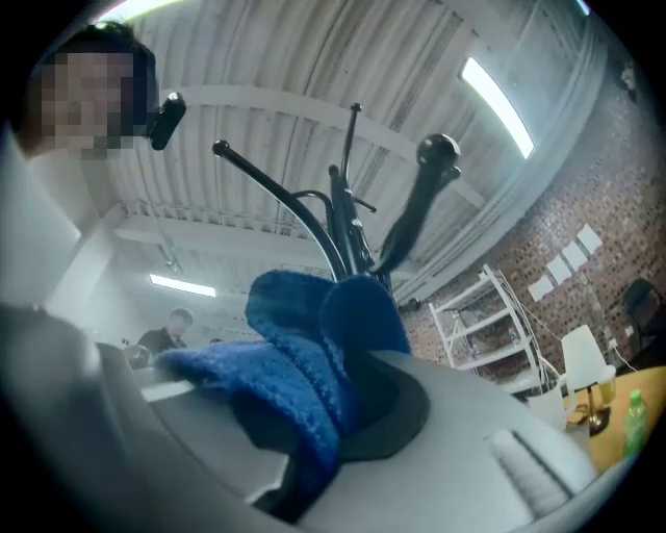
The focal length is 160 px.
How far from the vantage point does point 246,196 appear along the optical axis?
161.2 cm

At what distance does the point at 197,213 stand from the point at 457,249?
3.78 metres

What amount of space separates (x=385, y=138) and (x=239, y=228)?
200.6 centimetres

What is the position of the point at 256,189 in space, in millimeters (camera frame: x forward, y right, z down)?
(1580, -908, -819)

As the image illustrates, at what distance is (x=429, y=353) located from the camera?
2507 millimetres

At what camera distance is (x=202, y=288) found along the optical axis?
1923mm

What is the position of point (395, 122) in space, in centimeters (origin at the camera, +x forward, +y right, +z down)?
(115.0, 56.5, -133.4)

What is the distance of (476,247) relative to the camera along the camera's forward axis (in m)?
2.04

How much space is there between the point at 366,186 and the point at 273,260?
150.1 centimetres

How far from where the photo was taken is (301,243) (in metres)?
2.16

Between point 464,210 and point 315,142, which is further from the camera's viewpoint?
point 464,210

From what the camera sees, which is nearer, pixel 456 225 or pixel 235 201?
pixel 235 201

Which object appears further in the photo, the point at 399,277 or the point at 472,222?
the point at 399,277

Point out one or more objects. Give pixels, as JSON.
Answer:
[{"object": "rack", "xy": [349, 225]}, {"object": "cloth", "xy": [312, 364]}]

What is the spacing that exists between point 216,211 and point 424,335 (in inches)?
158.57

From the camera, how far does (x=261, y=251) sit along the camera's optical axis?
1855mm

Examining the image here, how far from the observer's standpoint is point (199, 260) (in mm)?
2285

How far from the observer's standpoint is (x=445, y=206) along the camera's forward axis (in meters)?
1.96
